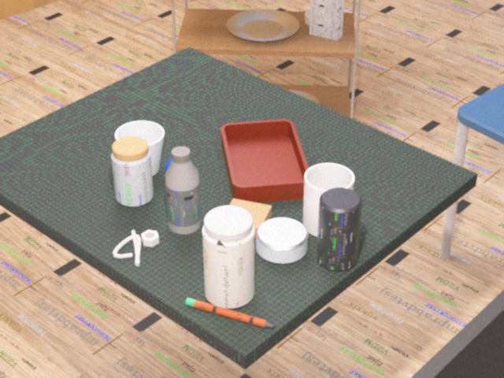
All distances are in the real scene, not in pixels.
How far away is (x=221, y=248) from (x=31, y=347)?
1.140m

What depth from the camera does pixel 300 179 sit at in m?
1.749

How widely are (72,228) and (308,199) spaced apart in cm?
40.0

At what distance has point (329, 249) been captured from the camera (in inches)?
59.94

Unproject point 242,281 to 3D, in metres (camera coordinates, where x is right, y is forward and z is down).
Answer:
(-0.013, 1.446, 0.137)

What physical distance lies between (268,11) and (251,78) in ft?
3.941

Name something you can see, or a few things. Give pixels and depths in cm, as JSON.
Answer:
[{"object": "jar", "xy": [228, 257], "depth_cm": 141.1}]

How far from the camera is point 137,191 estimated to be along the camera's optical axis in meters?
1.664

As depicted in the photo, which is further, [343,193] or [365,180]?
[365,180]

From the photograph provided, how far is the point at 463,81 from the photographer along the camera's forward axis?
136.32 inches

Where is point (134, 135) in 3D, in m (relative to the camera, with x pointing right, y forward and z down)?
(-0.215, 1.781, -0.099)

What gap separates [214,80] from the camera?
80.79 inches

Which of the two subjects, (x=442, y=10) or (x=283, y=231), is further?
(x=442, y=10)

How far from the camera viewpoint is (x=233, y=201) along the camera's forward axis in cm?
166.5

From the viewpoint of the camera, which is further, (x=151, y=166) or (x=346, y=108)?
(x=346, y=108)

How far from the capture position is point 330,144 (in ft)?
6.070

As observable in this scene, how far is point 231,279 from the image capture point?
4.711ft

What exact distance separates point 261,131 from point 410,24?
214.1cm
